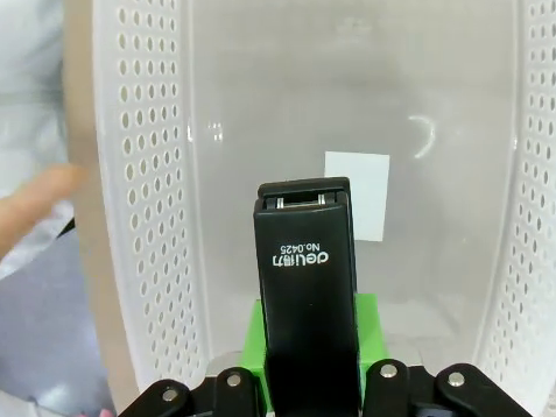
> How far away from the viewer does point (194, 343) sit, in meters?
0.260 meters
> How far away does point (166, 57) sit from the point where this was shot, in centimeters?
20.4 centimeters
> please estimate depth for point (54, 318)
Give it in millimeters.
1533 millimeters
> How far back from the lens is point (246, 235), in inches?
9.9 inches
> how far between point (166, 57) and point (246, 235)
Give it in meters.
0.113 meters
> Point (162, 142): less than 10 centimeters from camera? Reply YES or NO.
NO
